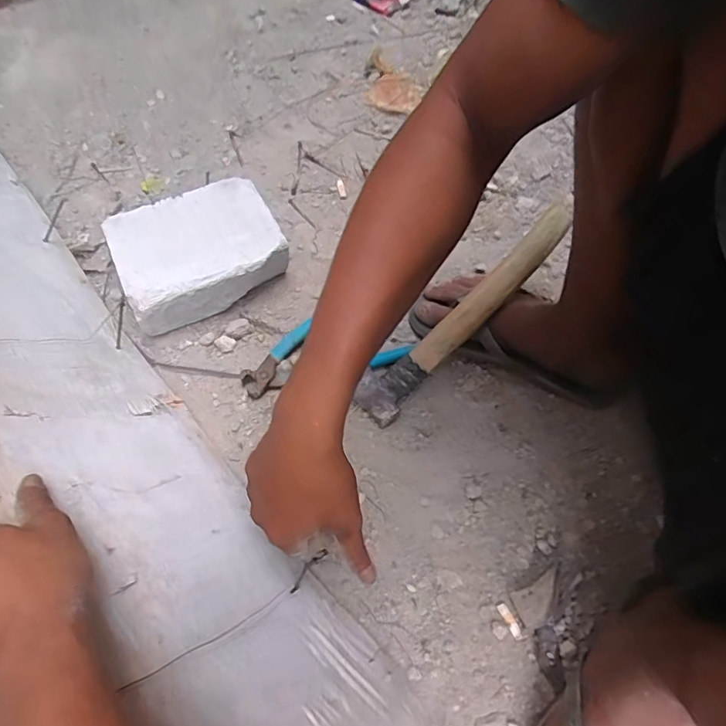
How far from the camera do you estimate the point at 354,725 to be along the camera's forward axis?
1.048ft

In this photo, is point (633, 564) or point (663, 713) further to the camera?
point (633, 564)

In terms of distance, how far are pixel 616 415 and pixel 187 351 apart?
502mm

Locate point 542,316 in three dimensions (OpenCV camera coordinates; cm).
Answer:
(18.8, -4.8, 54.0)

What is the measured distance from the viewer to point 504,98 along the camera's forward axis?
11.72 inches

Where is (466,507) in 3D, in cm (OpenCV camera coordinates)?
(10.5, 15.2, 50.5)

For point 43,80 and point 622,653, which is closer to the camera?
point 622,653

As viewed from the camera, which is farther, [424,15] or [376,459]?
[424,15]

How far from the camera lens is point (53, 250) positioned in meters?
0.58

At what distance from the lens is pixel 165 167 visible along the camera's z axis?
0.72 metres

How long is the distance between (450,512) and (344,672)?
0.20 meters

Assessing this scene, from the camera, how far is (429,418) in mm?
554

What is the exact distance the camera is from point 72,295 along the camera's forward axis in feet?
1.75

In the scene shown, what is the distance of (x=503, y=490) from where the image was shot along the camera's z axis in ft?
1.70

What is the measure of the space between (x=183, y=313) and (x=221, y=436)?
160mm

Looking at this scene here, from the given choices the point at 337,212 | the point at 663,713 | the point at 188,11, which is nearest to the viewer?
the point at 663,713

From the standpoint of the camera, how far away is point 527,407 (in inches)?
22.45

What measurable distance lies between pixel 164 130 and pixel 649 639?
0.90m

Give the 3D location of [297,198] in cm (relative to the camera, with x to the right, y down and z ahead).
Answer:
(-10.0, -24.2, 70.9)

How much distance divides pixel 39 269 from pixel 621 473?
0.69m

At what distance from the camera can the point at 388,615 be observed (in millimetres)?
442

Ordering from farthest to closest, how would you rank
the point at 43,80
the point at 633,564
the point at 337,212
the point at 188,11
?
the point at 188,11, the point at 43,80, the point at 337,212, the point at 633,564

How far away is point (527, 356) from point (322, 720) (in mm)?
419
